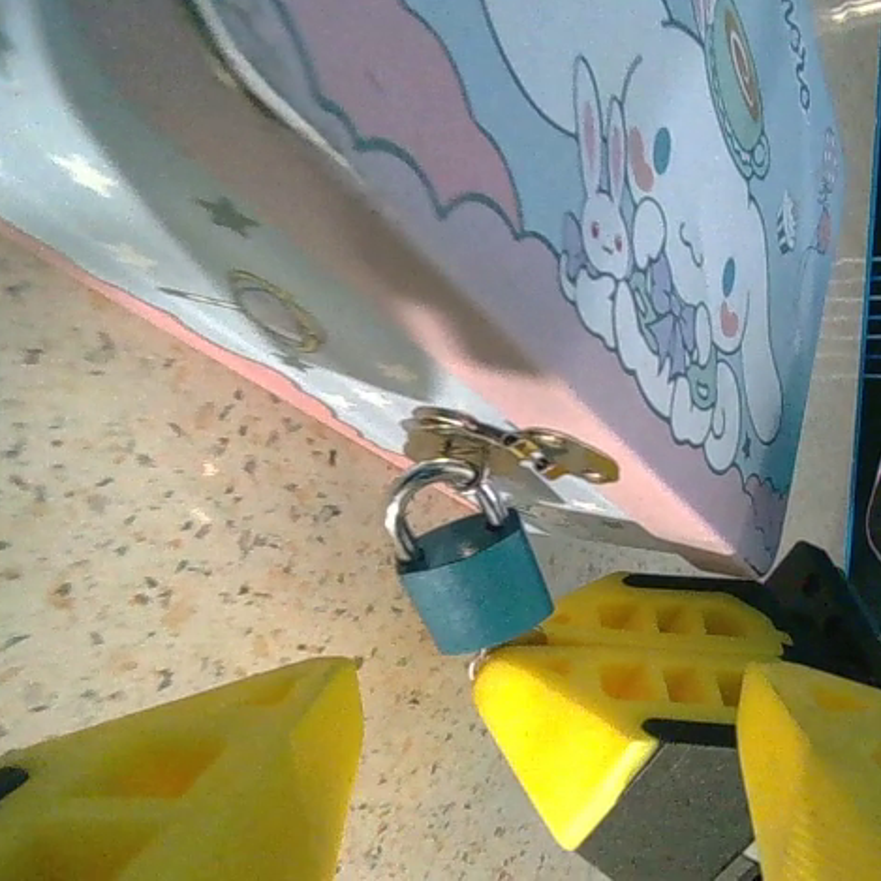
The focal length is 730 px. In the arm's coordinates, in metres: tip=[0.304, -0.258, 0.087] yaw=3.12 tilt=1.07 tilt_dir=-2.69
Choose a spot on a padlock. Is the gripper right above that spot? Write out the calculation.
Padlock: at (474, 577)
Where the gripper would land: (197, 601)
Error right in the picture ≈ 0.026 m
Error up in the picture ≈ 0.006 m
Picture right, in the arm's axes = (cos(yaw), sin(yaw)) = (cos(3.12), sin(3.12)) = (-1.000, 0.022)
Picture up, in the arm's axes = (-sin(yaw), cos(yaw)) = (-0.022, -1.000)
Move = error right × picture right + error up × picture up = 0.026 × (-1.000, 0.022) + 0.006 × (-0.022, -1.000) = (-0.026, -0.005) m
New position = tip + move = (0.304, -0.258) + (-0.026, -0.005) = (0.278, -0.263) m
Distance to move = √((-0.026)² + (-0.005)²) = 0.026 m
Lined up (within 0.02 m)? 0.026 ≥ 0.02, so no
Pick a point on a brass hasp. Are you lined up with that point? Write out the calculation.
Brass hasp: at (502, 446)
Where the gripper would land: (197, 601)
Error right in the picture ≈ 0.019 m
Error up in the picture ≈ 0.029 m
Picture right, in the arm's axes = (cos(yaw), sin(yaw)) = (cos(3.12), sin(3.12)) = (-1.000, 0.022)
Picture up, in the arm's axes = (-sin(yaw), cos(yaw)) = (-0.022, -1.000)
Move = error right × picture right + error up × picture up = 0.019 × (-1.000, 0.022) + 0.029 × (-0.022, -1.000) = (-0.020, -0.029) m
New position = tip + move = (0.304, -0.258) + (-0.020, -0.029) = (0.284, -0.287) m
Distance to move = √((-0.020)² + (-0.029)²) = 0.035 m
Lined up (within 0.02 m)? 0.035 ≥ 0.02, so no
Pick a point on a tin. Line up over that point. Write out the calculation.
Tin: at (558, 205)
Where the gripper would land: (197, 601)
Error right in the picture ≈ 0.003 m
Error up in the picture ≈ 0.062 m
Picture right, in the arm's axes = (cos(yaw), sin(yaw)) = (cos(3.12), sin(3.12)) = (-1.000, 0.022)
Picture up, in the arm's axes = (-sin(yaw), cos(yaw)) = (-0.022, -1.000)
Move = error right × picture right + error up × picture up = 0.003 × (-1.000, 0.022) + 0.062 × (-0.022, -1.000) = (-0.004, -0.062) m
New position = tip + move = (0.304, -0.258) + (-0.004, -0.062) = (0.300, -0.320) m
Distance to move = √((-0.004)² + (-0.062)²) = 0.062 m
Lined up before the move (within 0.02 m)? 0.062 ≥ 0.02, so no
